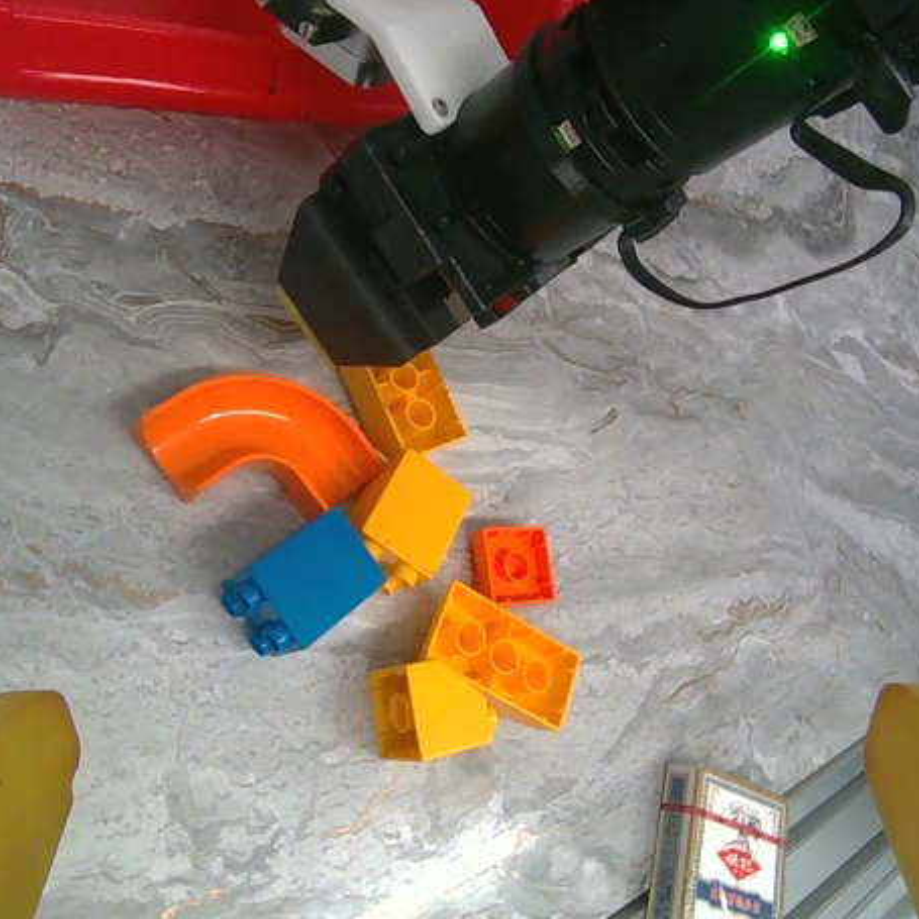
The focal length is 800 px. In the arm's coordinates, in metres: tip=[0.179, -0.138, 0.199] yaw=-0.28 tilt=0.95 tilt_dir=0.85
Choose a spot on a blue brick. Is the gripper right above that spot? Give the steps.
Blue brick: pixel (305, 580)
Going straight down, the gripper lands at: (152, 744)
Gap right in the picture ~ 0.036 m
Gap up in the picture ~ 0.050 m
Picture right, in the arm's axes = (cos(yaw), sin(yaw)) = (cos(-0.28), sin(-0.28)) = (0.961, -0.276)
Picture up, in the arm's axes = (-sin(yaw), cos(yaw)) = (0.276, 0.961)
Move = gap right * picture right + gap up * picture up = 0.036 * (0.961, -0.276) + 0.050 * (0.276, 0.961) = (0.048, 0.038) m
Goal = tip + move = (0.179, -0.138) + (0.048, 0.038) = (0.227, -0.100) m
Distance to move = sqrt(0.048**2 + 0.038**2) = 0.061 m
Lined up (within 0.02 m)? 0.061 >= 0.02, so no
